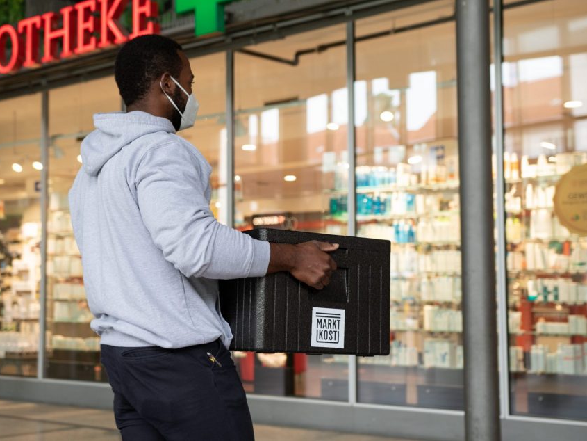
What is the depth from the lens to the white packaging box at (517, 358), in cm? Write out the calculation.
Opposite edges: (516, 346), (517, 371)
Physical size across the view ≈ 20.5 cm
Size in pixels = √((517 - 516)² + (371 - 346)²) = 25 px
Focal length ≈ 890 px
Depth = focal length · physical size / size in pixels = 890 · 20.5 / 25 = 729.8 cm
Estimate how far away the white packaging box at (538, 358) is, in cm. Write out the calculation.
Opposite edges: (538, 345), (538, 372)
Physical size across the view ≈ 22.9 cm
Size in pixels = 372 - 345 = 27 px
Depth = focal length · physical size / size in pixels = 890 · 22.9 / 27 = 754.9 cm
